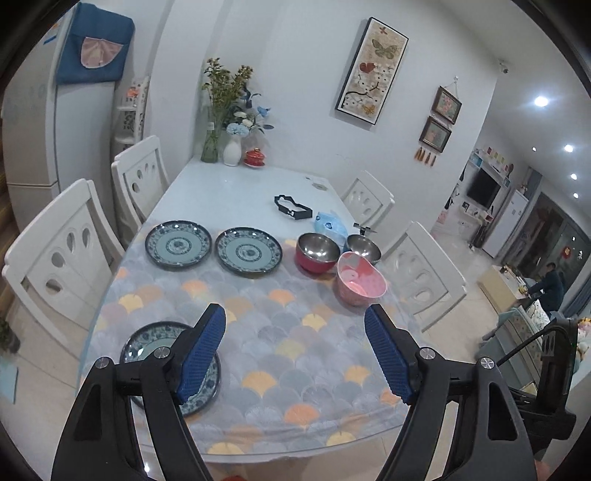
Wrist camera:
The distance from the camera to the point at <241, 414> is 28 cm.
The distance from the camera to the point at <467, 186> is 308 cm.
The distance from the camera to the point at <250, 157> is 109 cm.
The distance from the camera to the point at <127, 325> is 32 cm.
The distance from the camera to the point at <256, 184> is 97 cm.
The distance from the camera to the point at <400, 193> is 147 cm.
